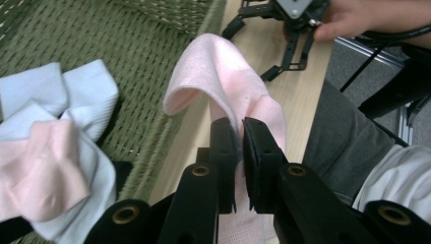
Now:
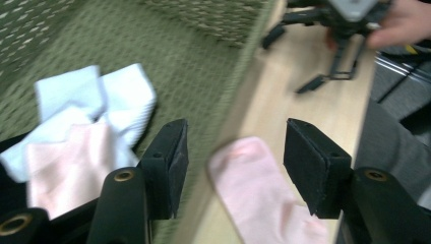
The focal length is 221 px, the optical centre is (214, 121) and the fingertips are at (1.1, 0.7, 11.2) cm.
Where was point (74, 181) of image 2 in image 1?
[39, 175]
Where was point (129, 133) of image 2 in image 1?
[93, 127]
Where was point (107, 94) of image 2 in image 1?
[69, 90]
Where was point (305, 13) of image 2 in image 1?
[260, 7]
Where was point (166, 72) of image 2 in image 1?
[129, 67]
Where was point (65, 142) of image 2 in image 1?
[28, 139]
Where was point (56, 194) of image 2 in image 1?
[21, 187]
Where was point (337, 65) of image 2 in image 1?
[289, 57]
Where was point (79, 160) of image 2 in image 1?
[43, 155]
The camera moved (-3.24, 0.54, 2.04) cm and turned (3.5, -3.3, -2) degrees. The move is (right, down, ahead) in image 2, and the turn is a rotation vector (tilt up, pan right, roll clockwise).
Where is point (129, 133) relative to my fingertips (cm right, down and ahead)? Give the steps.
In image 1: (93, 127)
Lens distortion: small
Without the rotation = (93, 127) rotated by (-3.5, 3.3, 2) degrees = (108, 136)
Parallax in x = 108 - 129 = -21 px
Pixels from centre = 108 - 214 = -106 px
Depth = (focal length * move right - pixels from centre * move ahead) / parallax = (221 * (-3.24) - (-106) * 2.04) / (-21) = (-716.04 - (-216.24)) / (-21) = -499.8 / (-21) = 23.8 cm
Right of the camera = (x - centre x) * depth / focal length = (129 - 214) * 23.8 / 221 = -9.2 cm
Down from the camera = (y - centre y) * depth / focal length = (133 - 121) * 23.8 / 221 = 1.3 cm
Offset = (right, down, depth) - fingertips = (-9.2, 1.3, 23.8) - (1.1, 0.7, 11.2) = (-10.3, 0.6, 12.6) cm
If I closed now, would that point be between the fingertips? no
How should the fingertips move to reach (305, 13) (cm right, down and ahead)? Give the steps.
In image 1: (260, 7)
Lens distortion: small
Without the rotation = (260, 7) rotated by (-3.5, 3.3, 2) degrees = (276, 24)
Parallax in x = 276 - 305 = -29 px
Pixels from centre = 276 - 214 = 62 px
Depth = (focal length * move right - pixels from centre * move ahead) / parallax = (221 * (-3.24) - 62 * 2.04) / (-29) = (-716.04 - 126.48) / (-29) = -842.52 / (-29) = 29.1 cm
Right of the camera: about 12.1 cm
Down from the camera: about -14.3 cm
Offset = (right, down, depth) - fingertips = (12.1, -14.3, 29.1) - (1.1, 0.7, 11.2) = (11.0, -15.0, 17.9) cm
If I closed now, would that point be between the fingertips? no
